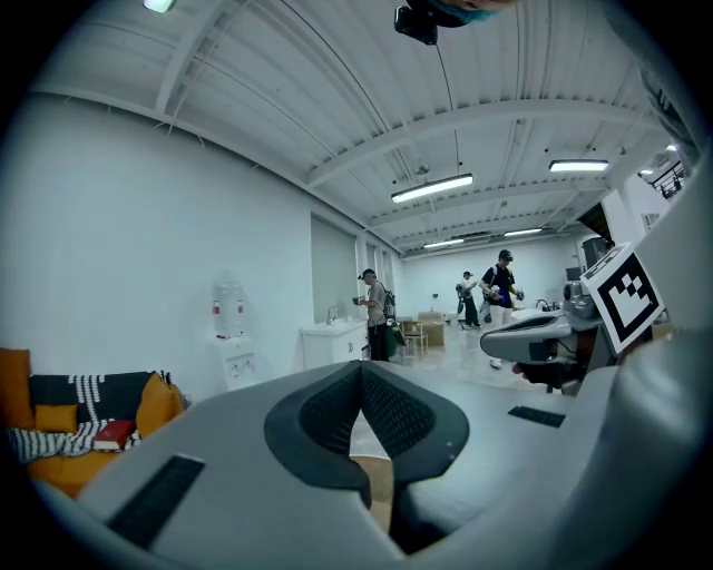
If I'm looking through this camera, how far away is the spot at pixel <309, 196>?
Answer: 2.44 m
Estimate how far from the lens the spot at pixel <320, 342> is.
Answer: 1.86 m
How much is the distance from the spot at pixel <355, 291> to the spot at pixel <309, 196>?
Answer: 2.07 m
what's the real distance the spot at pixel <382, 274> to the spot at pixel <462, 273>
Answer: 2.38 m
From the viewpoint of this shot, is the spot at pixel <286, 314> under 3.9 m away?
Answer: yes
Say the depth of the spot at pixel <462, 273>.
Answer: 4.42 m
